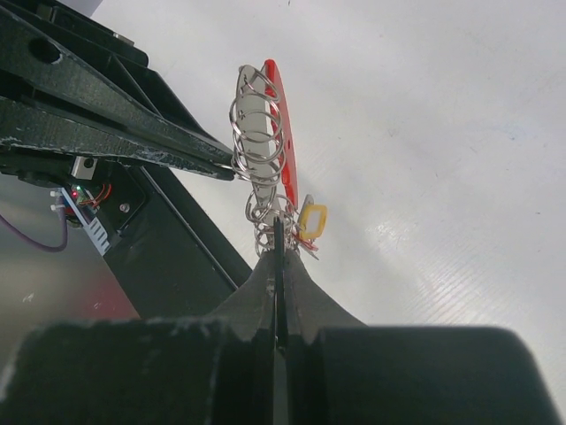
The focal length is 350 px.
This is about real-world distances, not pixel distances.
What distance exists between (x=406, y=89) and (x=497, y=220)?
0.170 metres

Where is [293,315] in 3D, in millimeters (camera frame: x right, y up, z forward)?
(2, -23, 80)

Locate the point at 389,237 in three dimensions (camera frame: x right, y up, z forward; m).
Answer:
(0.114, -0.022, 0.373)

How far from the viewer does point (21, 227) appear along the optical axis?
56.6 cm

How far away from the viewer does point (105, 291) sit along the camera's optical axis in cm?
48.9

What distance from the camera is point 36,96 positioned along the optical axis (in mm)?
128

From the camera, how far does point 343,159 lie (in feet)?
1.311

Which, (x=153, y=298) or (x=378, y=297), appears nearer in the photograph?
(x=378, y=297)

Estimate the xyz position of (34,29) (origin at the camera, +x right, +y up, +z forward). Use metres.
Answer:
(-0.087, 0.066, 0.120)

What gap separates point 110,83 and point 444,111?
1.122ft

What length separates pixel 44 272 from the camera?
535 millimetres

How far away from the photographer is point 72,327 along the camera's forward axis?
0.110 ft

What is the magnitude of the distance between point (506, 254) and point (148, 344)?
0.381 meters

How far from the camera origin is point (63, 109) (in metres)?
0.133

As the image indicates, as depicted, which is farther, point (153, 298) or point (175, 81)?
point (175, 81)

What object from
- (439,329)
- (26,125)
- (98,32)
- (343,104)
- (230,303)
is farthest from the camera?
(343,104)

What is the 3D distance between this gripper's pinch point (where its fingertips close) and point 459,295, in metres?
0.271

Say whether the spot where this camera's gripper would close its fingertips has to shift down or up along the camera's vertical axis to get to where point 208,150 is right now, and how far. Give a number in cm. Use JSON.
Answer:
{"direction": "up", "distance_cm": 4.6}

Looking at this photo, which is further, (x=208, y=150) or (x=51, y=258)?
(x=51, y=258)

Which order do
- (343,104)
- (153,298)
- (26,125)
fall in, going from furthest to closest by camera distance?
(153,298) → (343,104) → (26,125)

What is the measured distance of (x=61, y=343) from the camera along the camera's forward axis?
0.032 m

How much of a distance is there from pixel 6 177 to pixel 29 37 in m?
0.616

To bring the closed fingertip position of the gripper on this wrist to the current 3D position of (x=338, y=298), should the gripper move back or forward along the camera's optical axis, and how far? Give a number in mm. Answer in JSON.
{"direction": "forward", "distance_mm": 234}

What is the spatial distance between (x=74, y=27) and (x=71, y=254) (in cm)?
46.0

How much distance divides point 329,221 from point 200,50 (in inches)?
12.24

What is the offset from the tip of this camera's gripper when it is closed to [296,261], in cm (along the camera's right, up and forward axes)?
(0.6, 0.1, -2.2)

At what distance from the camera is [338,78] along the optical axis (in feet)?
1.356
